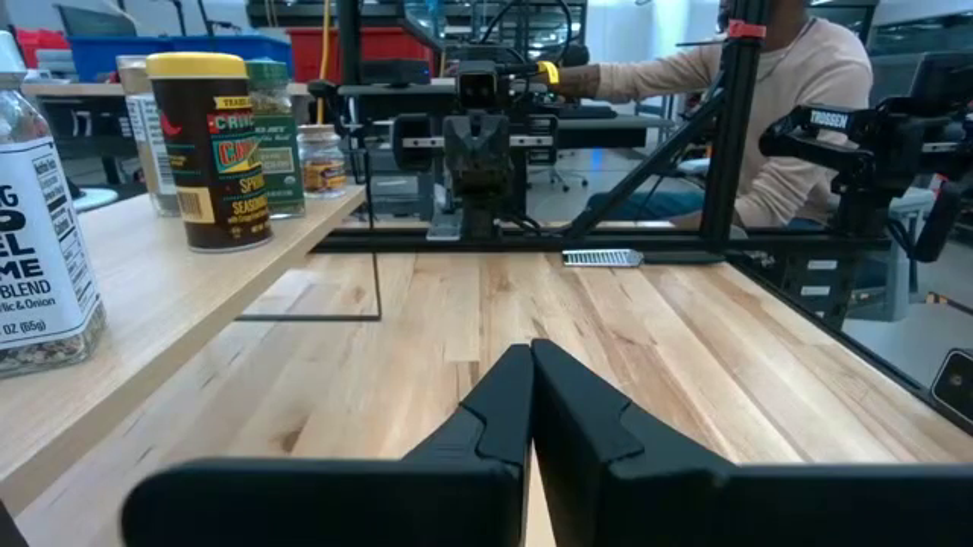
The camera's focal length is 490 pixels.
1. Is the claw hovering to the left of the cap at (167, 66)? Reply YES or NO.
NO
2. What's the sideways direction that gets the gripper clear of the dark-lidded jar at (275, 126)?
right
3. Would a 3.9 inches advance along the gripper axis leave the fingertips short of the level of the cap at (167, 66)? Reply YES or NO.
YES
4. As seen in this image, should the gripper go up or down to move away from the dark-lidded jar?
down
